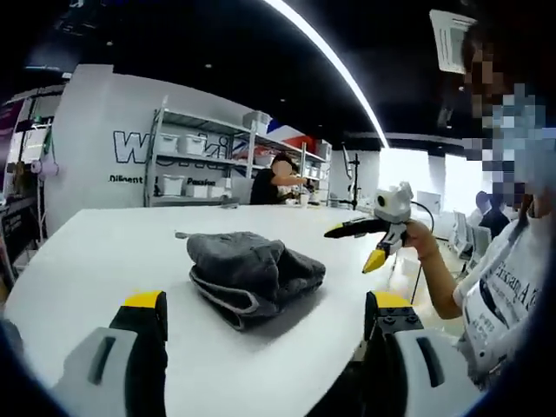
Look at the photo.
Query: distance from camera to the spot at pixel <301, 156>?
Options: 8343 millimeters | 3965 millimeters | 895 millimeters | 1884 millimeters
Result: 3965 millimeters
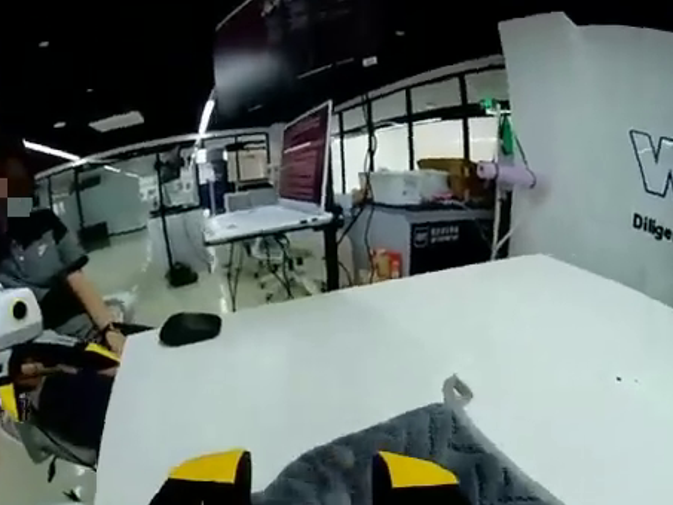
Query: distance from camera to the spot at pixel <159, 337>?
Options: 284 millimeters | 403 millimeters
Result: 403 millimeters
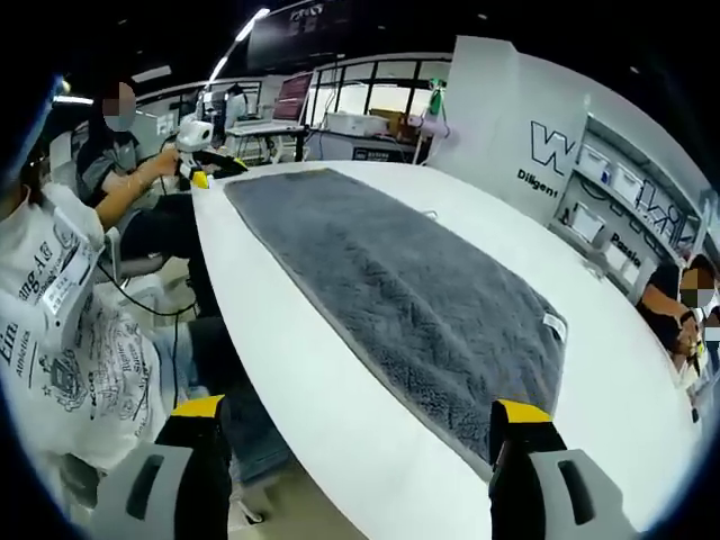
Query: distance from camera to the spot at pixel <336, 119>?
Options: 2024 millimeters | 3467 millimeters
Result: 2024 millimeters
